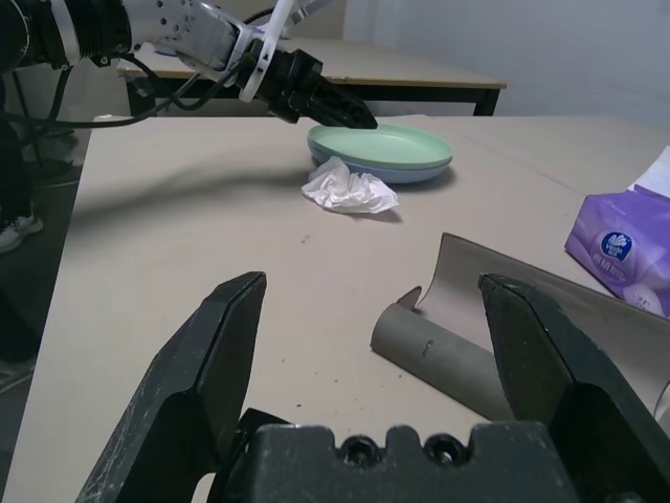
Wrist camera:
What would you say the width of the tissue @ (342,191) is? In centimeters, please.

Around 4.5 centimeters

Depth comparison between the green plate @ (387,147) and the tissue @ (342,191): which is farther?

The green plate

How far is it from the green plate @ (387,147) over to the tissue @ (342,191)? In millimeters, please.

Around 190 millimeters

